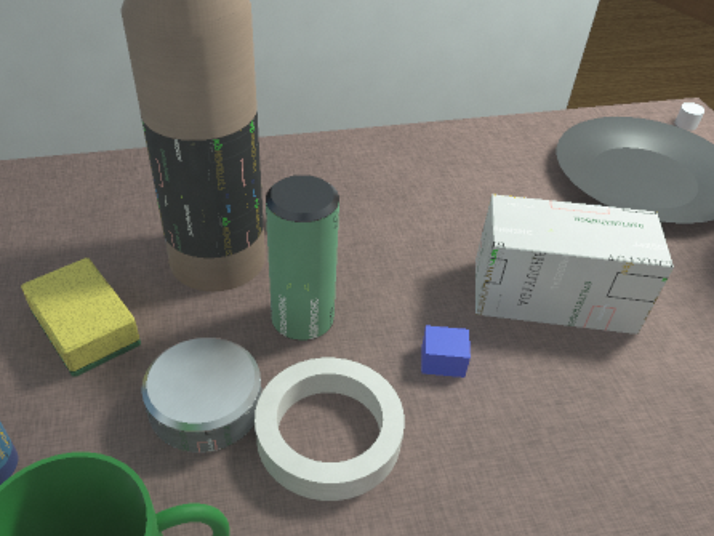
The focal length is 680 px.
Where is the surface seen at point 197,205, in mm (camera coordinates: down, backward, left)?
(-49, -533, 125)

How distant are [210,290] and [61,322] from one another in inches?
5.04

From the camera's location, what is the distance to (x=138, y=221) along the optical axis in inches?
26.09

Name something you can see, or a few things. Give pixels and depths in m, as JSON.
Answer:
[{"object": "box", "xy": [570, 264], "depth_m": 0.545}, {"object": "block", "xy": [445, 351], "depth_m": 0.531}, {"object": "sponge", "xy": [82, 316], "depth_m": 0.527}]

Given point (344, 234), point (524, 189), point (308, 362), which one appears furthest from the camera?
point (524, 189)

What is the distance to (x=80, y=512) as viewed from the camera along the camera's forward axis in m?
0.399

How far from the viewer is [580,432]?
0.513 meters

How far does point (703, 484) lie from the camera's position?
0.487 meters

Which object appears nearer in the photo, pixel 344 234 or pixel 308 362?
pixel 308 362

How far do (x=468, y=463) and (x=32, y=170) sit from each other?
1.761 ft

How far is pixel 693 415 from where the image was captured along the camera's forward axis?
0.531 meters

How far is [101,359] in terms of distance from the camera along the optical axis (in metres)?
0.530

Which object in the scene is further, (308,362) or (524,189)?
(524,189)

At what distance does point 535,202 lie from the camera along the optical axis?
586 millimetres

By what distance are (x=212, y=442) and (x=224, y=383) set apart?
0.042 meters

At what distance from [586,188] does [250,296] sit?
0.365 metres

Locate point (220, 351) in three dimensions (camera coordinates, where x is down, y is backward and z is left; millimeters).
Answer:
(62, -505, 102)

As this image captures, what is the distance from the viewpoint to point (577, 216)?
0.574 metres
